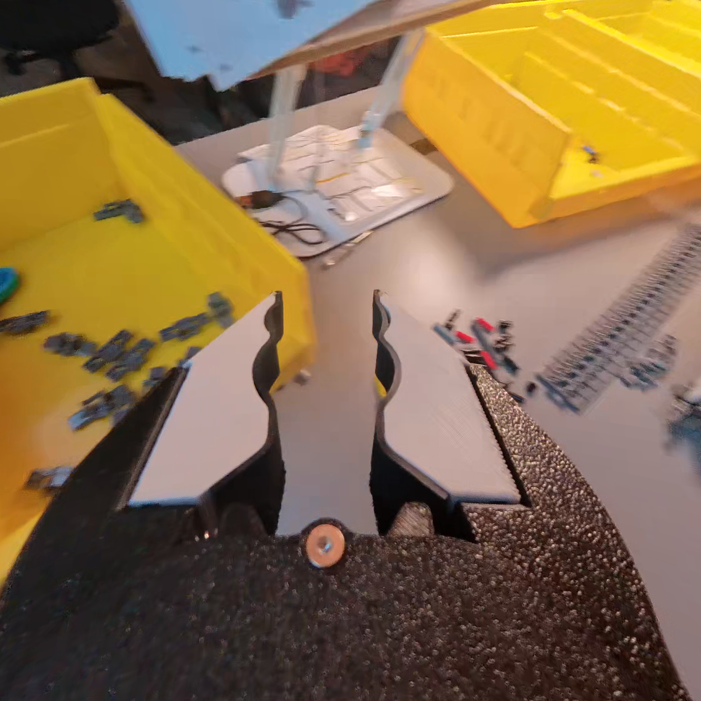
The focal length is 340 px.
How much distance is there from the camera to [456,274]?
32.1 centimetres

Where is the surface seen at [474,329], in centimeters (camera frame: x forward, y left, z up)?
(29.1, -10.2, 2.0)

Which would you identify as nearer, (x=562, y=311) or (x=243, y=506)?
(x=243, y=506)

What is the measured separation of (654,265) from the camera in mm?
347

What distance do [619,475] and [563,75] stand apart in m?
0.497

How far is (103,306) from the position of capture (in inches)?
10.41

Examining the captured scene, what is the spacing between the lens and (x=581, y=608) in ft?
0.174

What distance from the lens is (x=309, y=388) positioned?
0.252 metres

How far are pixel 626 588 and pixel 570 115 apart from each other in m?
0.579

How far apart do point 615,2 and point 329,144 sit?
47.6 centimetres

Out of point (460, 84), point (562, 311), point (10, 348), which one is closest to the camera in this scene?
point (10, 348)

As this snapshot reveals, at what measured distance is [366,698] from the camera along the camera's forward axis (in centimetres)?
4.1

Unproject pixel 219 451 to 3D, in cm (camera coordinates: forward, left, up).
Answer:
(7.1, 2.8, -2.1)

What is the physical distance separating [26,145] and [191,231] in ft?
0.510

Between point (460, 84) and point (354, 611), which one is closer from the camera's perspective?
point (354, 611)

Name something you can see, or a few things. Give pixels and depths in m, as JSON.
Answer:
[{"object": "yellow bin", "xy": [63, 173], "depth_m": 0.277}, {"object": "small coloured pins", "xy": [481, 338], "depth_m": 0.285}, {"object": "grey track strip", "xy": [646, 313], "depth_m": 0.315}, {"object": "worktop", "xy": [433, 260], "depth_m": 0.327}]

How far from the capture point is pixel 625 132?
400 millimetres

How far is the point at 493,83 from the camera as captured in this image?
1.014ft
